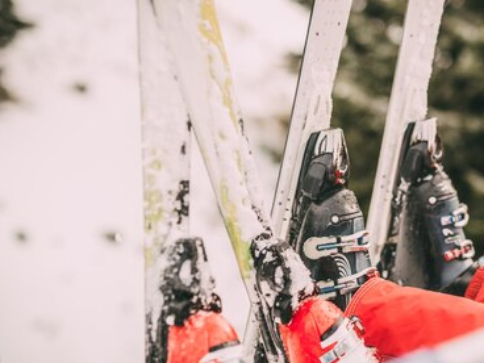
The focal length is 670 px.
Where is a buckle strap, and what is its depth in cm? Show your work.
Location: (336, 245)
Opposite edges: (304, 250), (368, 240)
Span in pixels = sqrt((368 - 304)^2 + (250 - 240)^2) = 65 px
True span ≈ 10.1 cm
Depth = focal length * true span / span in pixels = 670 * 10.1 / 65 = 104.1 cm
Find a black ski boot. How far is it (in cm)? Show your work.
Location: (330, 220)
Opposite edges: (318, 132), (342, 308)
Span in pixels = sqrt((342 - 318)^2 + (308 - 132)^2) = 178 px
True span ≈ 27.8 cm
Depth = focal length * true span / span in pixels = 670 * 27.8 / 178 = 104.6 cm
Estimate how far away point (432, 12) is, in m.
1.321
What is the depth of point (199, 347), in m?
0.829
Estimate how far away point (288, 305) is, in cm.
90.1
